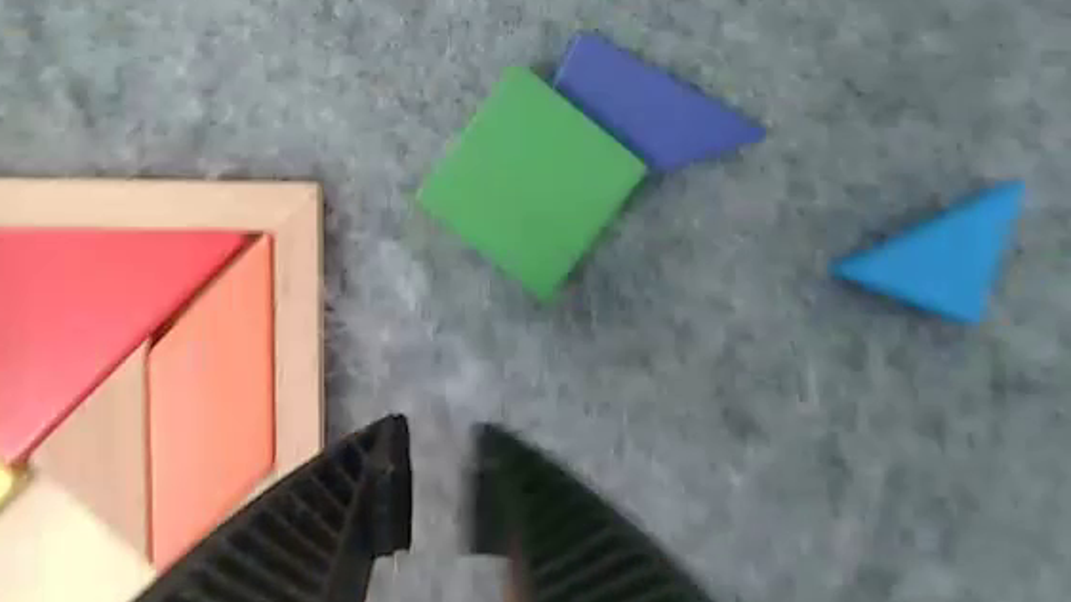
> Please, the length of the dark blue parallelogram in centimeters? Number only.
4.0
> Tell me the width of the dark blue parallelogram in the real world. Report lengths in centimeters. Number only.
1.9
